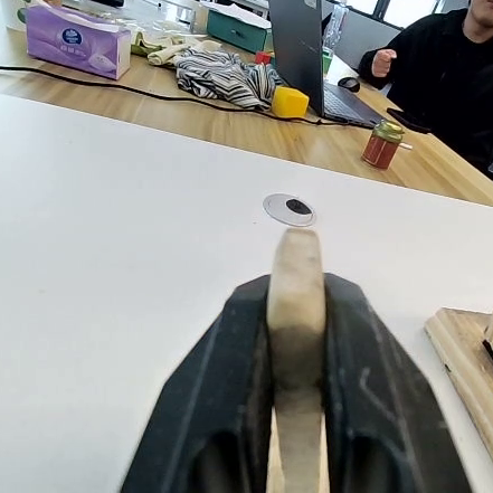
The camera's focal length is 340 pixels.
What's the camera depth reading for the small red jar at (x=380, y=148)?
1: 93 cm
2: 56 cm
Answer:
2
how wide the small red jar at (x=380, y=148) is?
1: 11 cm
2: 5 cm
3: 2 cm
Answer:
2
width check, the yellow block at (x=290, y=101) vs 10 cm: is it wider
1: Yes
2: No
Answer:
2
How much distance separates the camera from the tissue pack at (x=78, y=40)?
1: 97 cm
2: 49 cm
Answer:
2
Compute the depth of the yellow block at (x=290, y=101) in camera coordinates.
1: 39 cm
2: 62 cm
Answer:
2
